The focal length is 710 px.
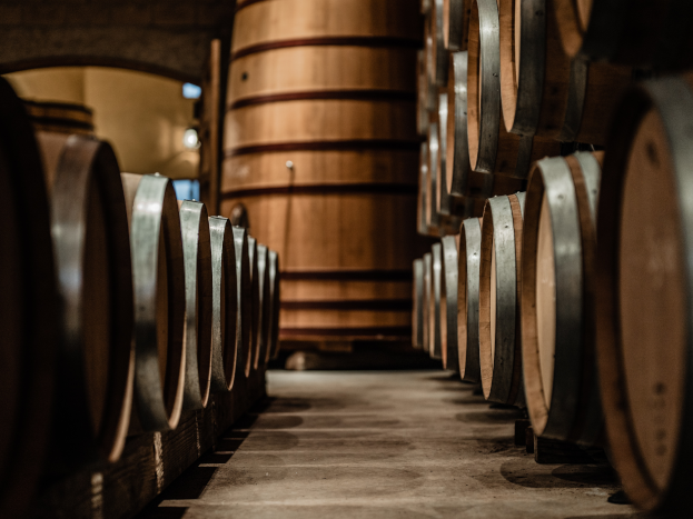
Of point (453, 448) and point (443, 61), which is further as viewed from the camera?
point (443, 61)

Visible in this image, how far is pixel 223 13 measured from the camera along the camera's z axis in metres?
9.89

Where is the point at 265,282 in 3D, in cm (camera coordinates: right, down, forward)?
(-56, 16, 492)

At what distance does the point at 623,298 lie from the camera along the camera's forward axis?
145 centimetres

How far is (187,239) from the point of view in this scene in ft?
8.66

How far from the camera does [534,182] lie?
2.09m

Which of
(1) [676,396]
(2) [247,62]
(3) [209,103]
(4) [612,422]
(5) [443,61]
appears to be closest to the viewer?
(1) [676,396]

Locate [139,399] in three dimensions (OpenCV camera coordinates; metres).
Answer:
(-0.59, 0.40, 2.05)

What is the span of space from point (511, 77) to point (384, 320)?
15.4 ft

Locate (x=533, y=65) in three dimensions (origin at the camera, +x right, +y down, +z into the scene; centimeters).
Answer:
(57, -59, 217)

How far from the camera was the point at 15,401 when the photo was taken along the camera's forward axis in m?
1.42

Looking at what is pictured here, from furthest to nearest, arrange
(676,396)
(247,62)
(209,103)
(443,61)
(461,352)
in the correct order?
(209,103) → (247,62) → (443,61) → (461,352) → (676,396)

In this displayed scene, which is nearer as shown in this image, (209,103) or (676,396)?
(676,396)

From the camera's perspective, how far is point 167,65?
996cm

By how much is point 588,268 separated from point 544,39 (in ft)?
2.59

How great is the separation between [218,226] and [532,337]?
1.64 metres

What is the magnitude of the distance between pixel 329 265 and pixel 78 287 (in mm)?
5466

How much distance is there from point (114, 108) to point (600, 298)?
1608cm

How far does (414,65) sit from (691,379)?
650 cm

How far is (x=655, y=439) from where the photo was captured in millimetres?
1298

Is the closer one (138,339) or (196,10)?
(138,339)

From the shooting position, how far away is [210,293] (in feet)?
9.24

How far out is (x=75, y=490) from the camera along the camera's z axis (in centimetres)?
179
